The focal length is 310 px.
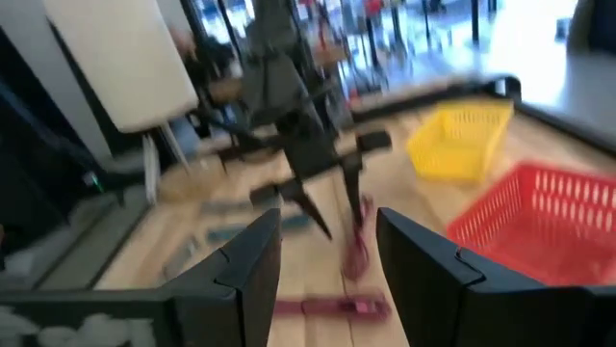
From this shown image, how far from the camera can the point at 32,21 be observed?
98.74 inches

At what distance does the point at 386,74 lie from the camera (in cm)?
347.2

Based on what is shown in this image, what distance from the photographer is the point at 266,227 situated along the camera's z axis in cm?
8.8

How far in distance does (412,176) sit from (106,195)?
72.4cm

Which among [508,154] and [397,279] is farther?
[508,154]

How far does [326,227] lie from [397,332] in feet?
0.49

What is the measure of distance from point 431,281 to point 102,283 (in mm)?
522

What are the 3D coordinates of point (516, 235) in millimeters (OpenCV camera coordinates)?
(221, 67, 326)

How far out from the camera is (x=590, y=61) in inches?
103.85

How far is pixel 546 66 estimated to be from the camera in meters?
2.80

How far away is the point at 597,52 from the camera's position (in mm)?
2724

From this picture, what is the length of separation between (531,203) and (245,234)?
37.7cm

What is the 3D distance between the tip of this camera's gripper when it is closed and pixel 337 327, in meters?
0.23

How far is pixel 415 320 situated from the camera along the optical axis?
8.5 cm

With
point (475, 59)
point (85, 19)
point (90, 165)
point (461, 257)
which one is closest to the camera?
point (461, 257)

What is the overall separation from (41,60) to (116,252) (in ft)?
9.62

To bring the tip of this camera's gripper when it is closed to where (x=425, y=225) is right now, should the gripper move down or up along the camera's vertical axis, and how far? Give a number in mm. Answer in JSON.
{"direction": "down", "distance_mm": 46}

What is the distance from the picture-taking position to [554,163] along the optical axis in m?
0.41

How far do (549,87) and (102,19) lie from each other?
300.0 cm

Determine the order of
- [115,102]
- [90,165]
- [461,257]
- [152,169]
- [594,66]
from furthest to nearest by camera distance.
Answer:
1. [594,66]
2. [90,165]
3. [152,169]
4. [115,102]
5. [461,257]

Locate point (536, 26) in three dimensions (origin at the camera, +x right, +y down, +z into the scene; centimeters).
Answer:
(253.9, -160.0, 341.2)

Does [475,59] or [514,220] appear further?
[475,59]

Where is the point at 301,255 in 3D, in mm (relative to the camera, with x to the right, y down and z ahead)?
(-5, 105, 395)

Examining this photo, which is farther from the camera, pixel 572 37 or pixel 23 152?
pixel 572 37

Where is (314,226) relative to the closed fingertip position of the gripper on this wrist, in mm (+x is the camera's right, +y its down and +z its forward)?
(1, 57, 329)

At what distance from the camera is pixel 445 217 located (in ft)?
1.26

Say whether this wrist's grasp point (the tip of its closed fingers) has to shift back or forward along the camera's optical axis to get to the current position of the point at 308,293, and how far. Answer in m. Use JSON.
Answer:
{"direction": "forward", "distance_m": 0.231}
